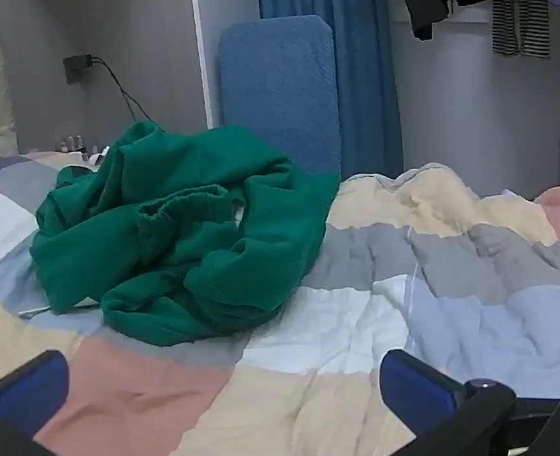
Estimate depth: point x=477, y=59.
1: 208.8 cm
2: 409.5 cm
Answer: 1
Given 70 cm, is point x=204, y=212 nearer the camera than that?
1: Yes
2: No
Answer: 1
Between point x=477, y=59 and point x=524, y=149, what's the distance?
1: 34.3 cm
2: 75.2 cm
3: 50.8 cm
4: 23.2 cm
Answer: 3
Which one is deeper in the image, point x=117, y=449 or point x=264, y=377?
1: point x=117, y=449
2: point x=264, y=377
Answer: 2
